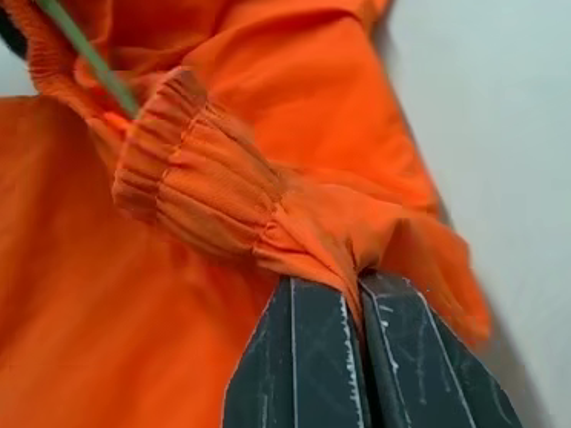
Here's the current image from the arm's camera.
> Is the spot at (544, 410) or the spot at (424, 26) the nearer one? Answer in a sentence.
The closer one is the spot at (544, 410).
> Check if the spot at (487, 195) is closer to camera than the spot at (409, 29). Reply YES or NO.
YES
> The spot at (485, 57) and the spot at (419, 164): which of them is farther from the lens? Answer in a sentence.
The more distant is the spot at (485, 57).
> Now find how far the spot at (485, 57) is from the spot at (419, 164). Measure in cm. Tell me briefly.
About 9.2 cm, straight-line.
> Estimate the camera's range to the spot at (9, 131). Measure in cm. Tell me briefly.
26.0 cm, roughly.
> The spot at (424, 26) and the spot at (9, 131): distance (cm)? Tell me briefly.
Just about 19.6 cm.
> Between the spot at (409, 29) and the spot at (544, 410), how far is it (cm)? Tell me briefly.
Straight line: 19.0 cm.
